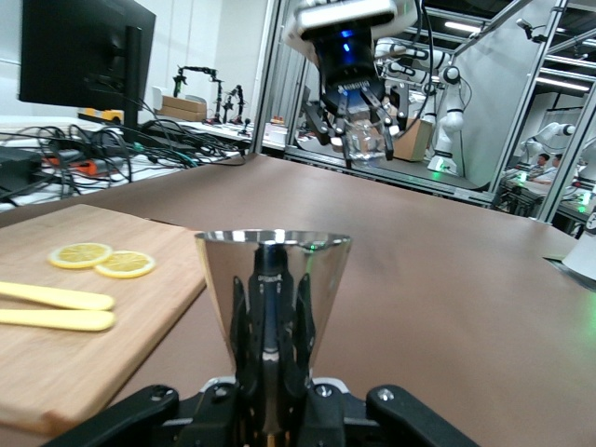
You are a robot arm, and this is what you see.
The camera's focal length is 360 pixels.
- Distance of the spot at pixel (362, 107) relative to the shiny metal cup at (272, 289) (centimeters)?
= 38.7
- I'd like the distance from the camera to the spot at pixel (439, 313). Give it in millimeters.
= 467
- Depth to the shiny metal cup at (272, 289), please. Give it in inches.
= 3.9
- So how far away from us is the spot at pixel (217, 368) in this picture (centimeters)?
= 29.1
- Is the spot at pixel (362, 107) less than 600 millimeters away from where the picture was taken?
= Yep.
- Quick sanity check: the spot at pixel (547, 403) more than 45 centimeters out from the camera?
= Nope.
